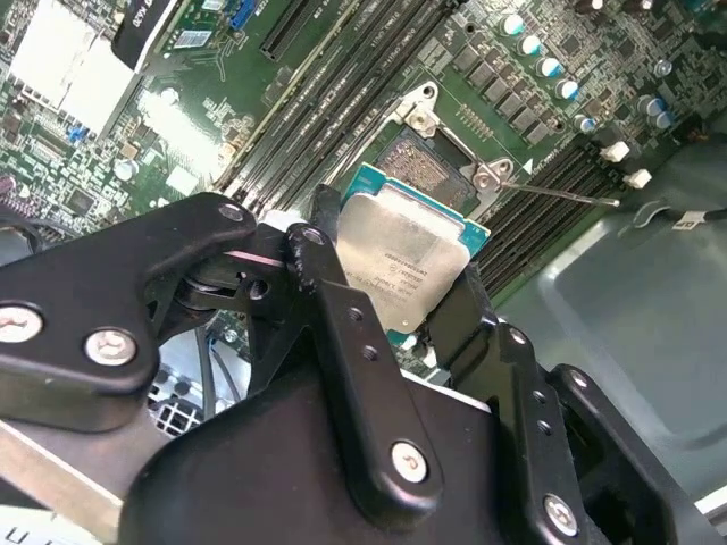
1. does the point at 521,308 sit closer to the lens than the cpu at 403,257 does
No
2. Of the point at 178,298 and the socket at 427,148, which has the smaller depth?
The point at 178,298
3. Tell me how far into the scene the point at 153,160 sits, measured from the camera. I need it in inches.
9.1 inches
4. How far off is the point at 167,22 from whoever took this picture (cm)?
14.1 centimetres
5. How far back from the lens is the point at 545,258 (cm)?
26.1 centimetres
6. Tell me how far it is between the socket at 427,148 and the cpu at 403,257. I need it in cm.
10.9 centimetres
